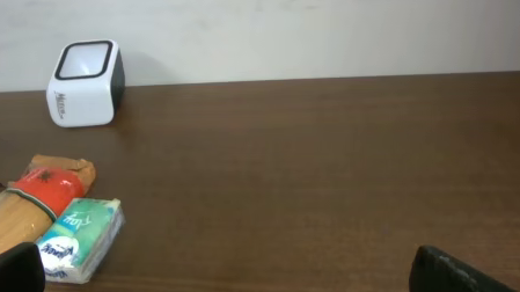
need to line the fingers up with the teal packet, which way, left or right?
left
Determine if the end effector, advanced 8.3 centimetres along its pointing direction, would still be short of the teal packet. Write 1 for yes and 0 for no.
1
